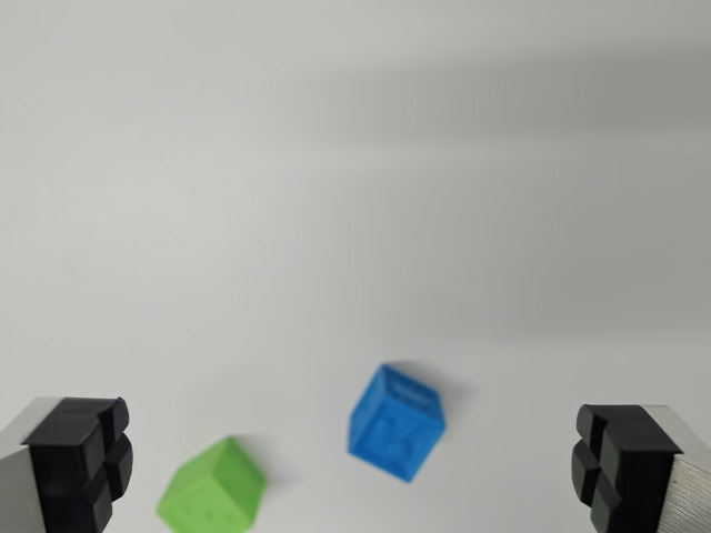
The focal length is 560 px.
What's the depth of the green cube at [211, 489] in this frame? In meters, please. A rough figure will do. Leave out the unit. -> 0.42
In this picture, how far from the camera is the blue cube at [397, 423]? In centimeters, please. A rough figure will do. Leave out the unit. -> 41
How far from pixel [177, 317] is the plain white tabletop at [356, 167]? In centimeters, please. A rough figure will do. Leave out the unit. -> 18
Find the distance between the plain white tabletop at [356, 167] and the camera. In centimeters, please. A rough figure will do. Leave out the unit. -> 41
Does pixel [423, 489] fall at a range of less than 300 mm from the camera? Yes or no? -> no
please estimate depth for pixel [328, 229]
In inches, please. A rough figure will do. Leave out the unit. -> 17
